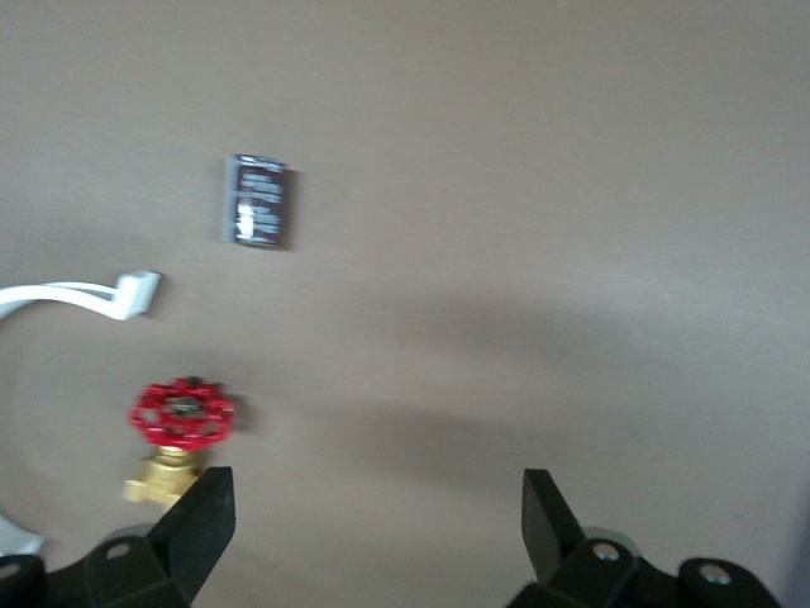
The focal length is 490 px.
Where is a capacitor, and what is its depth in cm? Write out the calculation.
Pixel: (260, 200)
Opposite edges: (254, 246), (258, 156)
Span in the image = √((258 - 254)² + (246 - 156)²) = 90 px
Physical span ≈ 4.7 cm
Distance from the camera = focal length · physical span / span in the image = 490 · 4.7 / 90 = 25.6 cm
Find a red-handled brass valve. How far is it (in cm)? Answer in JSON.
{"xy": [181, 414], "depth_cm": 25.6}
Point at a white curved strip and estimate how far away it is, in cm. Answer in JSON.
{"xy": [76, 297], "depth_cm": 25.9}
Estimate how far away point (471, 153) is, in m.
0.288
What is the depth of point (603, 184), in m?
0.293
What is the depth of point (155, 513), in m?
0.296
